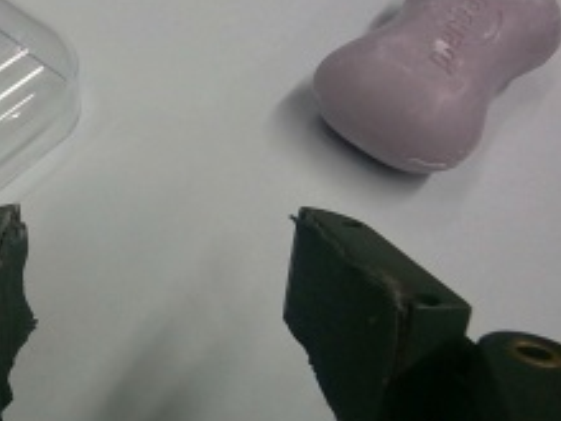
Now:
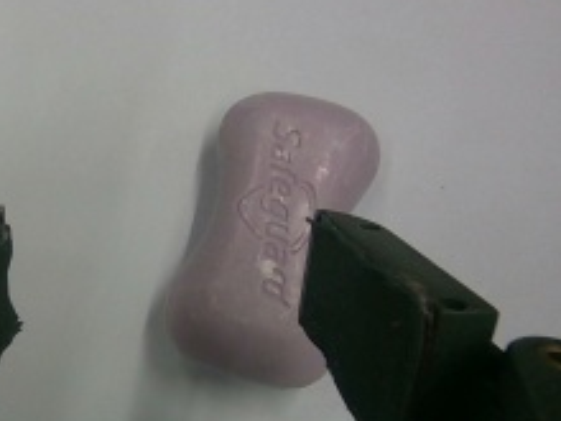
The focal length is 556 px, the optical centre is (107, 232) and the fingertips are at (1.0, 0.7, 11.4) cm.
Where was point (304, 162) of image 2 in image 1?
out of view
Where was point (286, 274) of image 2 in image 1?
[454, 54]
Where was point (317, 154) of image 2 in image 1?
out of view
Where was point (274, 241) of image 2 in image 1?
[451, 32]
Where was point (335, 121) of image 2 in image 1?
out of view
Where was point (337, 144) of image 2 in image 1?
out of view
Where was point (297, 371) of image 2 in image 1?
[439, 147]
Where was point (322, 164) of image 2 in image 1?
[515, 4]
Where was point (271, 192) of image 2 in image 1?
[460, 4]
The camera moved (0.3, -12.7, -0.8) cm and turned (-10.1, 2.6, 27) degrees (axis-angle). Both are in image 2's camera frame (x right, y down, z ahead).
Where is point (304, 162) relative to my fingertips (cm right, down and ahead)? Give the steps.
Same point in image 1: out of view, so can't triangulate
Depth ≈ 16.5 cm
Right of the camera = (x - centre x) · depth / focal length = (304 - 107) · 16.5 / 556 = 5.8 cm
Down from the camera = (y - centre y) · depth / focal length = (162 - 232) · 16.5 / 556 = -2.1 cm
Offset = (right, down, depth) - fingertips = (5.8, -2.1, 16.5) - (1.0, 0.7, 11.4) = (4.8, -2.8, 5.1) cm
Between the fingers? no
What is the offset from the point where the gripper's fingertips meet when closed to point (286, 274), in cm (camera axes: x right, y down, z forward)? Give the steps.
Same point in image 1: (454, 54)
Lens distortion: small
With the camera's turn undone = (454, 54) rotated by (10.1, -2.6, -27) degrees = (304, -201)
Parallax in y = -201 - 274 = -475 px
Pixels from centre = -201 - 232 = -433 px
Depth = (focal length · move down - pixels from centre · move ahead) / parallax = (556 · (-12.7) - (-433) · (-0.8)) / (-475) = (-7061.2 - 346.4) / (-475) = -7407.6 / (-475) = 15.6 cm
Right of the camera = (x - centre x) · depth / focal length = (286 - 107) · 15.6 / 556 = 5.0 cm
Down from the camera = (y - centre y) · depth / focal length = (274 - 232) · 15.6 / 556 = 1.2 cm
Offset = (right, down, depth) - fingertips = (5.0, 1.2, 15.6) - (1.0, 0.7, 11.4) = (4.0, 0.5, 4.2) cm
Between the fingers? no
